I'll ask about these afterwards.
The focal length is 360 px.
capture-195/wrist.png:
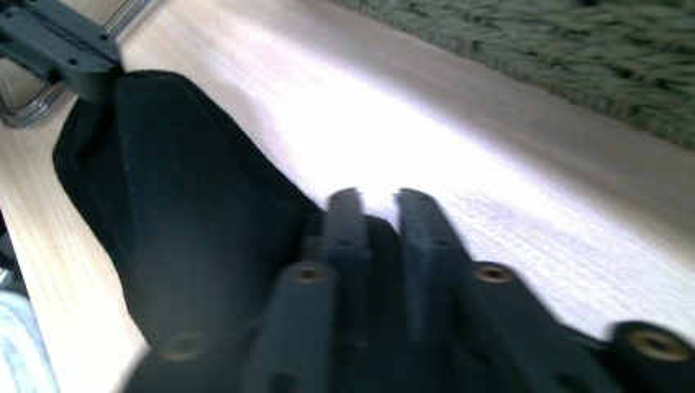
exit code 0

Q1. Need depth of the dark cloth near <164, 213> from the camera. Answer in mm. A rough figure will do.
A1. Approximately 110 mm.

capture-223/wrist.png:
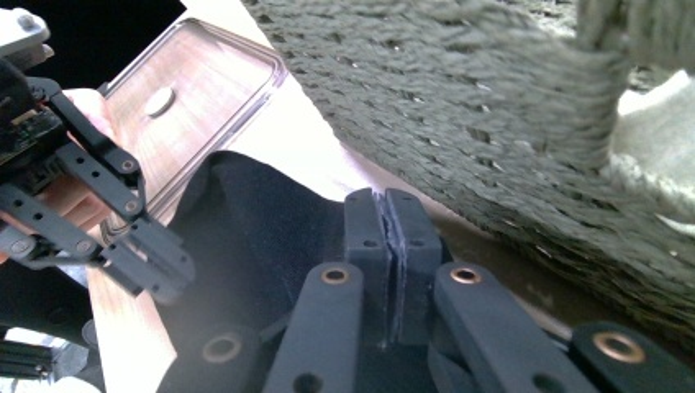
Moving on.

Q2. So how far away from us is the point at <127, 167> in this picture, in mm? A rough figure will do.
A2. Approximately 176 mm.

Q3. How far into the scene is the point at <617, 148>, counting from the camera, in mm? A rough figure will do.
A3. Approximately 73 mm.

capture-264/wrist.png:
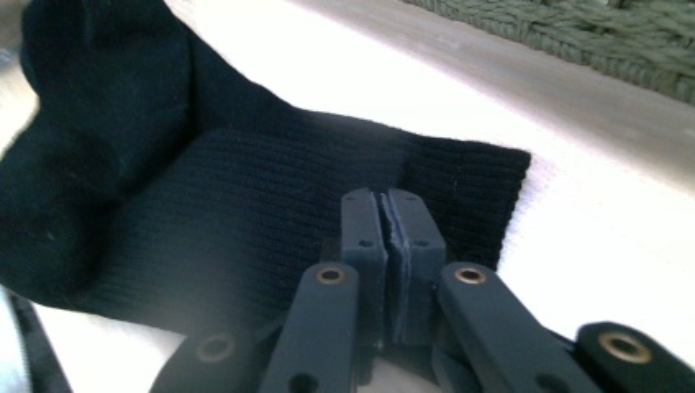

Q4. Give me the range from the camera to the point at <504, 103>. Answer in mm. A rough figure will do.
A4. Approximately 127 mm.

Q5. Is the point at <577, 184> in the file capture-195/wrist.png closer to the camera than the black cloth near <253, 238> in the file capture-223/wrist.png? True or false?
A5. True.

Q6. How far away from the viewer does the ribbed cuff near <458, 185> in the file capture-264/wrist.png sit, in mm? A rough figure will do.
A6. Approximately 98 mm.

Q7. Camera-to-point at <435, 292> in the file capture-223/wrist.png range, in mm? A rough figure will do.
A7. Approximately 72 mm.

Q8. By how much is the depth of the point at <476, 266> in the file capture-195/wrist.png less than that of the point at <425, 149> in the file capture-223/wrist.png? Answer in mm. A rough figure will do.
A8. 64 mm.

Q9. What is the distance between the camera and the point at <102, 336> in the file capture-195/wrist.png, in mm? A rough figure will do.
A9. Approximately 146 mm.

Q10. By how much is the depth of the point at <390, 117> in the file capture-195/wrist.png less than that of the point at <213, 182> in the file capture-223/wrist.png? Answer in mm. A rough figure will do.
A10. 83 mm.

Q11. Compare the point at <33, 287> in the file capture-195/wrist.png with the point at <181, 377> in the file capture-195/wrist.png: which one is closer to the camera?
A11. The point at <181, 377> in the file capture-195/wrist.png.

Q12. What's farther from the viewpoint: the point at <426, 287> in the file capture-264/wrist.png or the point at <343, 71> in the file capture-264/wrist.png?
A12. The point at <343, 71> in the file capture-264/wrist.png.

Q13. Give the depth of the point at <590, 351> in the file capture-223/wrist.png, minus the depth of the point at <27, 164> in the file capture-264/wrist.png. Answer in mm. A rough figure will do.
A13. -74 mm.

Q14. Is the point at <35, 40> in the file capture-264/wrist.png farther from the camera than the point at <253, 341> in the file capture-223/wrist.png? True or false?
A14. True.

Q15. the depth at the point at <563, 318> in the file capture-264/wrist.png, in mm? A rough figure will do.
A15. Approximately 97 mm.

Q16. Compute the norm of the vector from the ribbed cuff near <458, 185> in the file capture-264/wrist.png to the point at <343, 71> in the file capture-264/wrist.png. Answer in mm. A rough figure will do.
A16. Approximately 82 mm.

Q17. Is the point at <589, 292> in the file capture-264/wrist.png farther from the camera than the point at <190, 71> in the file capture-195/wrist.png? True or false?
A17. False.

